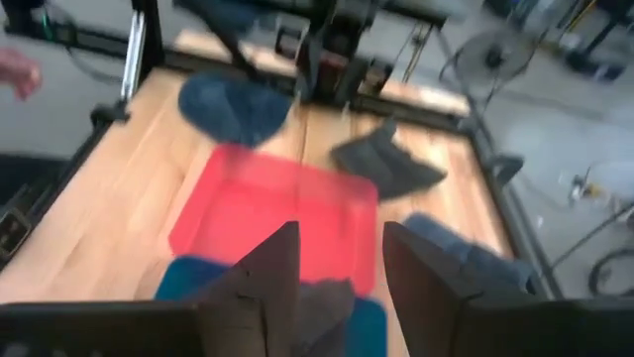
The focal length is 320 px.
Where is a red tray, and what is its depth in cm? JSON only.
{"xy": [259, 191], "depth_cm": 53.3}
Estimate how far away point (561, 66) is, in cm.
372.6
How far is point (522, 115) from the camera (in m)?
2.812
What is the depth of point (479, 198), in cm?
65.3
